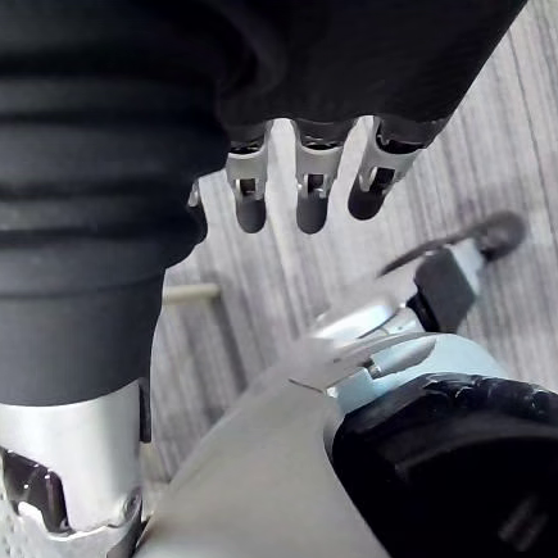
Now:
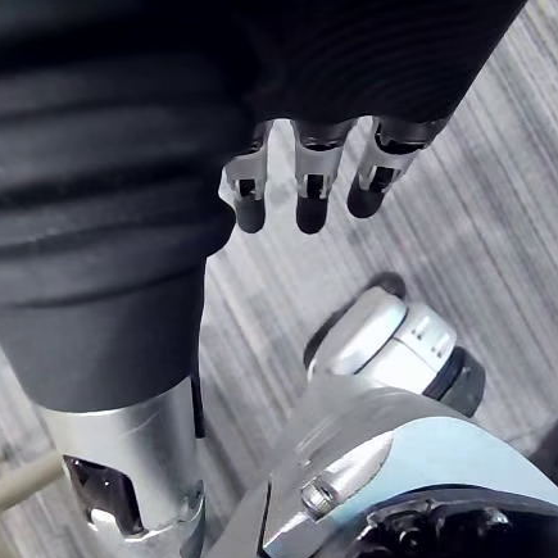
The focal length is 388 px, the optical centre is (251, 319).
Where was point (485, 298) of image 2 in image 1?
[524, 256]
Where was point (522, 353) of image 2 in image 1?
[549, 321]
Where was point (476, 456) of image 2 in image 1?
moved
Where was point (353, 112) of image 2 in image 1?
on the gripper
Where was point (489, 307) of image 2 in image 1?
[526, 266]
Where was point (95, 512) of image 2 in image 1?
moved
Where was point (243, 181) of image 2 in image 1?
on the gripper
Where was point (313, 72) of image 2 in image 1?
on the gripper
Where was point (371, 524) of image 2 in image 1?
moved
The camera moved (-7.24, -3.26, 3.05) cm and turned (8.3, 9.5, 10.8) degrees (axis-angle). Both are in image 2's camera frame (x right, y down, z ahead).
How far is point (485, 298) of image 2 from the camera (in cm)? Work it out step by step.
Same point in image 1: (524, 256)
Lens distortion: small
Corrected for the turn = (524, 256) rotated by (-8.3, -9.5, -10.8) degrees = (424, 277)
Shift in x = 424 - 485 = -61 px
Pixels from centre = 424 - 251 = 173 px
Depth = (focal length × move right - pixels from centre × move ahead) / shift = (388 × (-7.24) - 173 × 3.05) / (-61) = (-2809.12 - 527.65) / (-61) = -3336.77 / (-61) = 54.7 cm
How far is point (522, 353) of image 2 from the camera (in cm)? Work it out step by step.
Same point in image 1: (549, 321)
Lens distortion: small
Corrected for the turn = (549, 321) rotated by (-8.3, -9.5, -10.8) degrees = (459, 329)
Shift in x = 459 - 522 = -63 px
Pixels from centre = 459 - 251 = 208 px
Depth = (focal length × move right - pixels from centre × move ahead) / shift = (388 × (-7.24) - 208 × 3.05) / (-63) = (-2809.12 - 634.4) / (-63) = -3443.52 / (-63) = 54.7 cm
